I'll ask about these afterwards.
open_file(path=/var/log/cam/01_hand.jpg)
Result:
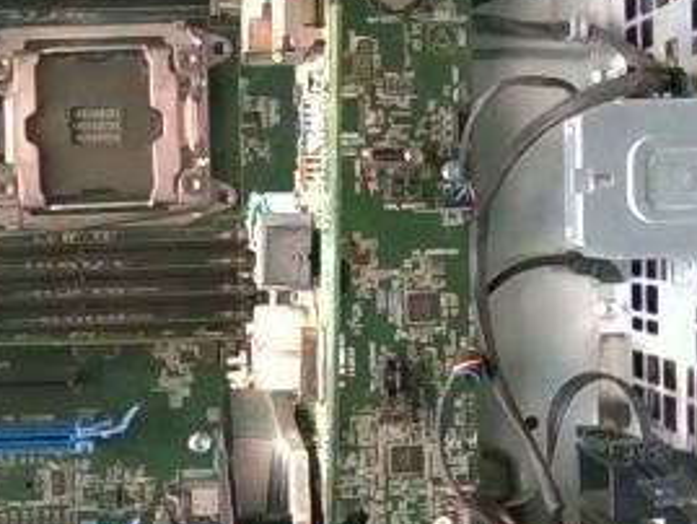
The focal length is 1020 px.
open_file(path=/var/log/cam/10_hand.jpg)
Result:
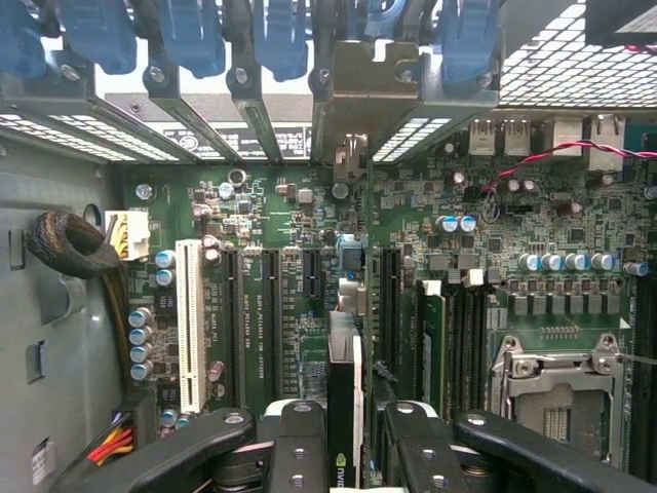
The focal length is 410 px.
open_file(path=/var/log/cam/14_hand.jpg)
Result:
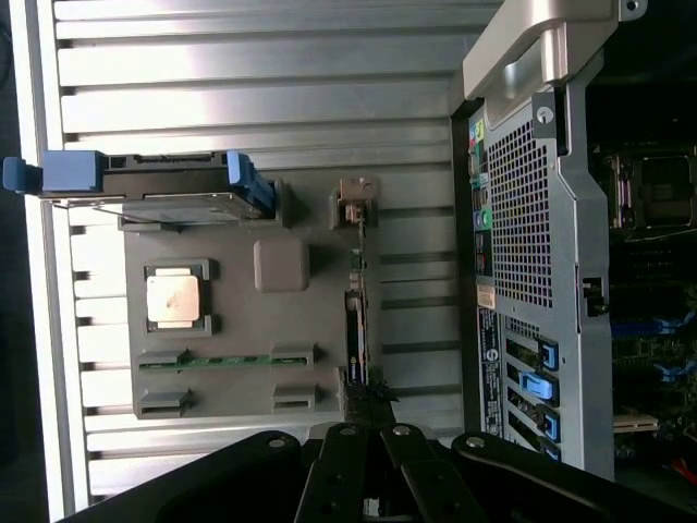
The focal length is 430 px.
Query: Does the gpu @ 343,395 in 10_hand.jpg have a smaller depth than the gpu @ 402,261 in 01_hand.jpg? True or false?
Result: true
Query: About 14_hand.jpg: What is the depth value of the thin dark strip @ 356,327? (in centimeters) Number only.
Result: 29.9
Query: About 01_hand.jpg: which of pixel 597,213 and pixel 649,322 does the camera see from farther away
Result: pixel 649,322
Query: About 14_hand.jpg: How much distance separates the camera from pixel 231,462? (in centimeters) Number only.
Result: 9.1
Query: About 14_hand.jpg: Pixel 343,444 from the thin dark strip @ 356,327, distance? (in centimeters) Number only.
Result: 19.9
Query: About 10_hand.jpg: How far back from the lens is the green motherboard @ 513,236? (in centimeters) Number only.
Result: 21.6
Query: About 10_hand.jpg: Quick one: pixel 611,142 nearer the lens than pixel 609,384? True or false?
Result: true
